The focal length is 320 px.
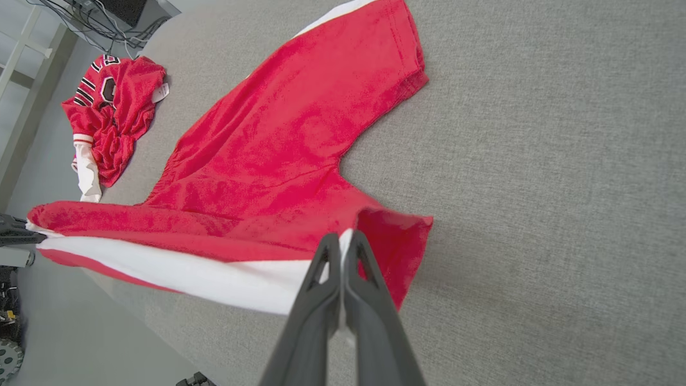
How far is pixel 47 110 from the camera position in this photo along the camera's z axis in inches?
74.29

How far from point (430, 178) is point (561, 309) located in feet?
0.396

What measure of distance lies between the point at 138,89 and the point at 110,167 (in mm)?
128

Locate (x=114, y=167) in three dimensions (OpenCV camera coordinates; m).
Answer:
(-0.348, -0.038, 0.470)

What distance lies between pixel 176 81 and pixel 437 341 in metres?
0.494

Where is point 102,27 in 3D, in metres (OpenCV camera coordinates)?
(-1.074, -0.739, 1.342)

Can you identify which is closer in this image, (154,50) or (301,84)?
(301,84)

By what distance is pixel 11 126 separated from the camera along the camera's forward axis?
1.850 meters

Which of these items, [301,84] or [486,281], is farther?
[301,84]

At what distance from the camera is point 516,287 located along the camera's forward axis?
0.687ft

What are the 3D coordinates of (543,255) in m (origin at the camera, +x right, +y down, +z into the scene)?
(0.132, 0.041, 0.209)

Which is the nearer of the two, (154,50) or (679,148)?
(679,148)

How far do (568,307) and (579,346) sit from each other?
0.022m

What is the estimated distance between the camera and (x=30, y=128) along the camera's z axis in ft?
6.153

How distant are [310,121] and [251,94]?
9.7 cm

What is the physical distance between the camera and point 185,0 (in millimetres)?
905

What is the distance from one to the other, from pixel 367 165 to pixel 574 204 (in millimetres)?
153

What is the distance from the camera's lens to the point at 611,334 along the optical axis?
7.20 inches

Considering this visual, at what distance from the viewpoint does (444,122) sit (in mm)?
263

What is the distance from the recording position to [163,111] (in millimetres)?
463

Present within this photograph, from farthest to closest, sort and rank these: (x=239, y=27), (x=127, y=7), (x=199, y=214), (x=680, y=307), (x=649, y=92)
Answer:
(x=127, y=7)
(x=239, y=27)
(x=199, y=214)
(x=649, y=92)
(x=680, y=307)

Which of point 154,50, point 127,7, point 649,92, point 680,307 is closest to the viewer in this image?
point 680,307

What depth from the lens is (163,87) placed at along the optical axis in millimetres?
480
